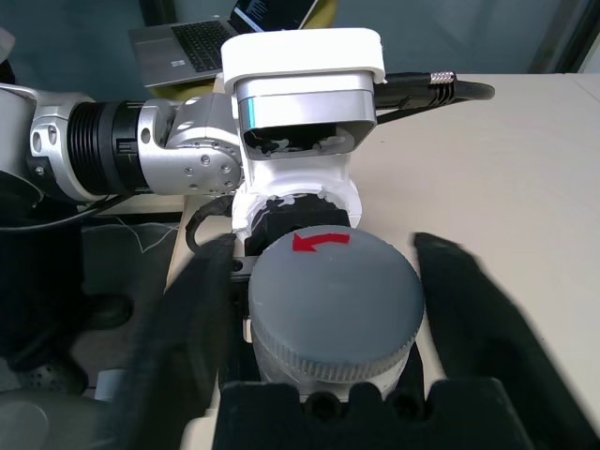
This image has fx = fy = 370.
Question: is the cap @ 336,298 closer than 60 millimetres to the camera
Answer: No

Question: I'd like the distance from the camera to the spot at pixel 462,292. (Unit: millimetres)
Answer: 92 millimetres

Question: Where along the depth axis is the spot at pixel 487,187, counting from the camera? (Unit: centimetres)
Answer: 40.6 centimetres

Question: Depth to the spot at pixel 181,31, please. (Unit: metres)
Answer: 0.681 metres

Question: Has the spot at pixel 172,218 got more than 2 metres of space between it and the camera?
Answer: No

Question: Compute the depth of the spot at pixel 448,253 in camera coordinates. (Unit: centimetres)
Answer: 10.6 centimetres

